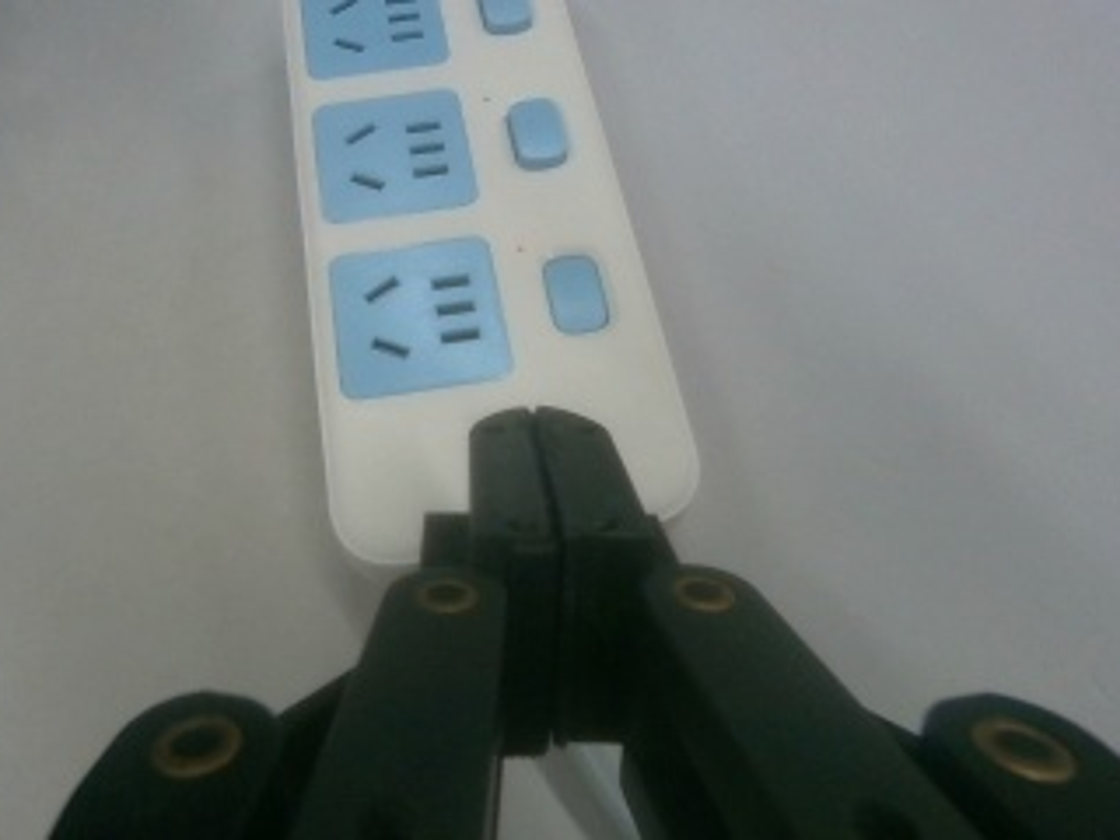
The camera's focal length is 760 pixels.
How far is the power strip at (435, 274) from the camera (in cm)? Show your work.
Physical span ≈ 7.0 cm
Endpoints: (309, 288), (636, 252)
Span in pixels = √((636 − 309)² + (288 − 252)²) = 329 px
Distance = focal length × physical span ÷ span in pixels = 760 × 7.0 ÷ 329 = 16.2 cm
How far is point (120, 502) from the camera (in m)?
0.17
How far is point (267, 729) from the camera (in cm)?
5.9
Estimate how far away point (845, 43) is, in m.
0.22
